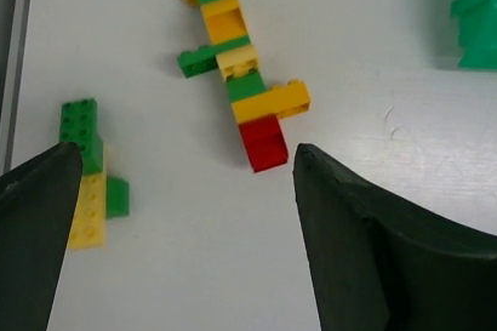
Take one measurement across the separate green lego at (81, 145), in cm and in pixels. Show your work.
Physical size ≈ 6.8 cm
Opposite edges: (75, 101), (86, 175)
Size in the image = √((86 - 75)² + (175 - 101)²) = 75 px
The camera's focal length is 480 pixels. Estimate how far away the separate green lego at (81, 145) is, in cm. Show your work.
Distance = focal length · physical size / size in the image = 480 · 6.8 / 75 = 43.5 cm
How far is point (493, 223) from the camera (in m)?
0.413
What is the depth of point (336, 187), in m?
0.103
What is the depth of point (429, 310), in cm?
6.0
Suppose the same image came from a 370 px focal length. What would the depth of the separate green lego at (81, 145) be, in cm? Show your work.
Distance = focal length · physical size / size in the image = 370 · 6.8 / 75 = 33.5 cm
